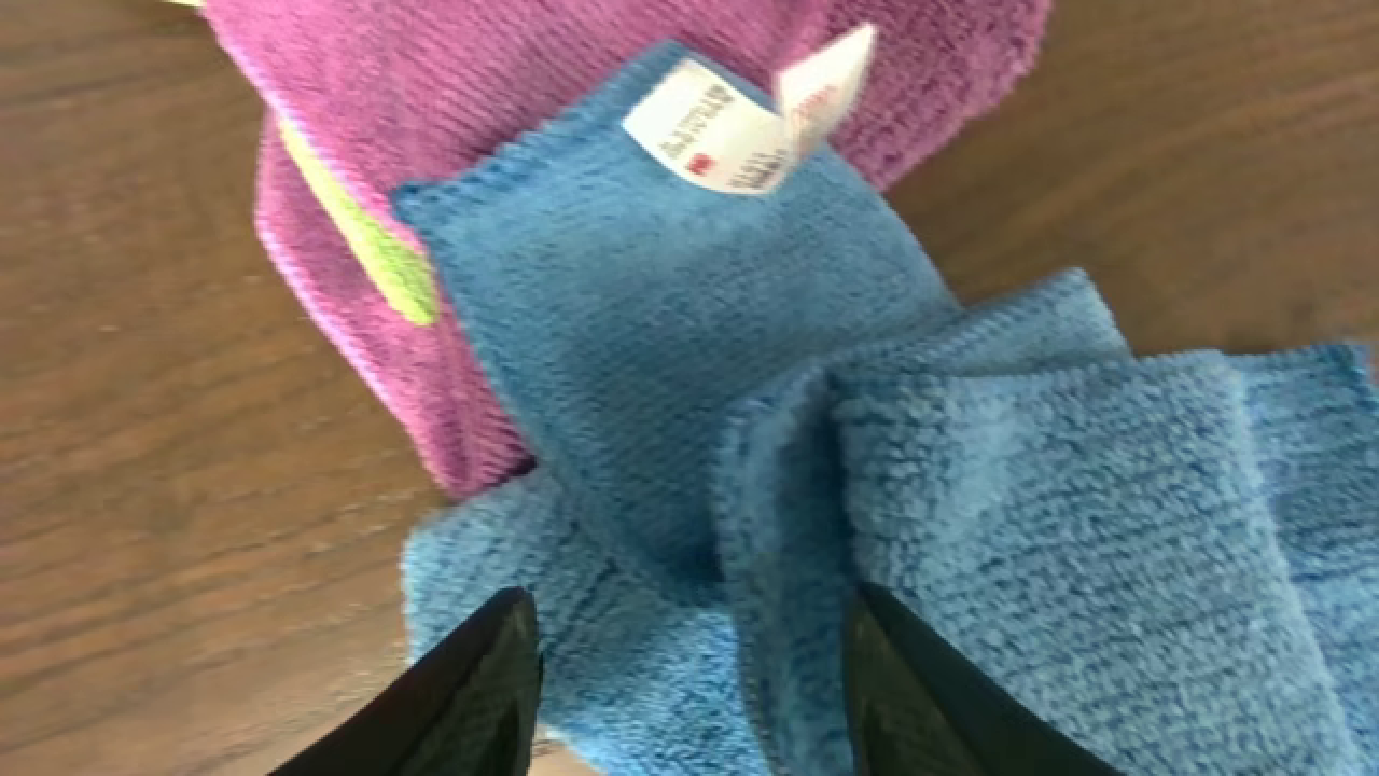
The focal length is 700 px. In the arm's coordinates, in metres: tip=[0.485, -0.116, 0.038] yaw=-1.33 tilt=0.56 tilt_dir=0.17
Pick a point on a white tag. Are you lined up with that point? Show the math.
White tag: pixel (701, 128)
Going straight down, the gripper lands at: (677, 614)
Gap right in the image ≈ 0.002 m
Gap up in the image ≈ 0.071 m
Image right, in the arm's axes = (cos(yaw), sin(yaw)) = (cos(-1.33), sin(-1.33)) = (0.238, -0.971)
Image up, in the arm's axes = (-sin(yaw), cos(yaw)) = (0.971, 0.238)
Move = gap right × image right + gap up × image up = 0.002 × (0.238, -0.971) + 0.071 × (0.971, 0.238) = (0.069, 0.015) m
New position = tip + move = (0.485, -0.116) + (0.069, 0.015) = (0.554, -0.101) m
Distance to move = √(0.069² + 0.015²) = 0.071 m
Lined up (within 0.02 m)? 0.071 ≥ 0.02, so no
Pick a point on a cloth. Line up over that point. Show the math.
Cloth: pixel (649, 289)
Going straight down, the gripper lands at: (677, 614)
Gap right in the image ≈ -0.005 m
Gap up in the image ≈ 0.050 m
Image right, in the arm's axes = (cos(yaw), sin(yaw)) = (cos(-1.33), sin(-1.33)) = (0.238, -0.971)
Image up, in the arm's axes = (-sin(yaw), cos(yaw)) = (0.971, 0.238)
Move = gap right × image right + gap up × image up = -0.005 × (0.238, -0.971) + 0.050 × (0.971, 0.238) = (0.047, 0.017) m
New position = tip + move = (0.485, -0.116) + (0.047, 0.017) = (0.532, -0.099) m
Distance to move = √(0.047² + 0.017²) = 0.050 m
Already lined up (within 0.02 m)? 0.050 ≥ 0.02, so no
